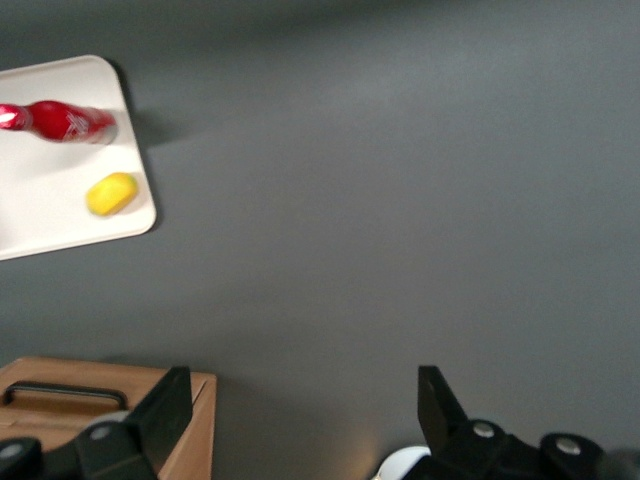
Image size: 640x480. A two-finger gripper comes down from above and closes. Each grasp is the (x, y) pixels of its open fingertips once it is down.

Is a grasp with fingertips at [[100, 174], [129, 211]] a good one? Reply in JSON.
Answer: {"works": true}

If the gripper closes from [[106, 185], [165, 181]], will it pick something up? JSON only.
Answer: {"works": false, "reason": "finger_hits_object"}

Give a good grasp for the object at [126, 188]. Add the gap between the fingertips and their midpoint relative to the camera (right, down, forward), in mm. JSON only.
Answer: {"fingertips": [[98, 177], [130, 210]], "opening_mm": 66, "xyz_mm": [-315, -70, 574]}

